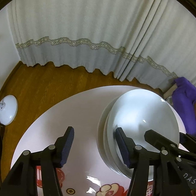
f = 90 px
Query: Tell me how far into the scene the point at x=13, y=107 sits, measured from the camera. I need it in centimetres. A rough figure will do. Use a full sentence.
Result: The z-distance from the camera to the point at x=13, y=107 is 73 centimetres.
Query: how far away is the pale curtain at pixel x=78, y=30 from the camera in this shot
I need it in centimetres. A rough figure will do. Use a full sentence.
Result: In camera coordinates, the pale curtain at pixel x=78, y=30 has a depth of 61 centimetres.
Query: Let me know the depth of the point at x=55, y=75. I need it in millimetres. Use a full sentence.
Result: From where the picture was taken, the point at x=55, y=75 is about 1039 millimetres away.
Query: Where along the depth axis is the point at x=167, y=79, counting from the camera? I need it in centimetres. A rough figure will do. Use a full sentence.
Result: The point at x=167, y=79 lies at roughly 90 centimetres from the camera.
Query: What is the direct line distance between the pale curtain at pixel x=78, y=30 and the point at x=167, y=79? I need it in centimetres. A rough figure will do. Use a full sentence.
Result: A straight line from the pale curtain at pixel x=78, y=30 to the point at x=167, y=79 would be 109 centimetres long.
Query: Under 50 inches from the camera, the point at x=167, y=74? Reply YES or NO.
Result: YES
